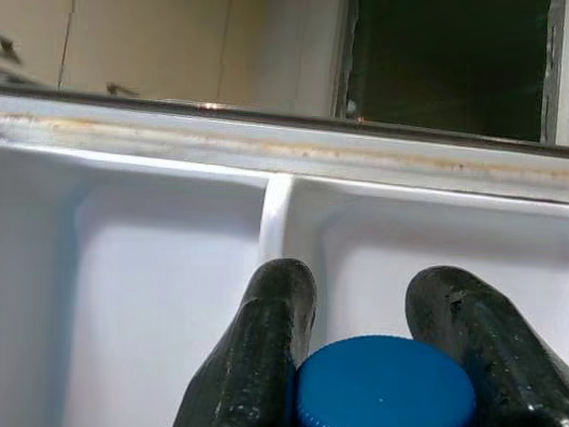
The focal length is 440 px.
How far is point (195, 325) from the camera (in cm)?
20.8
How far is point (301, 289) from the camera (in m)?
0.083
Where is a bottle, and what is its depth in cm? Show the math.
Pixel: (382, 420)
Endpoints: (297, 423), (474, 423)
Apparent size = 474 - 297 = 177 px
Actual size ≈ 2.5 cm
Distance from the camera = focal length * actual size / apparent size = 440 * 2.5 / 177 = 6.2 cm
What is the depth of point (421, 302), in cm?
9.4
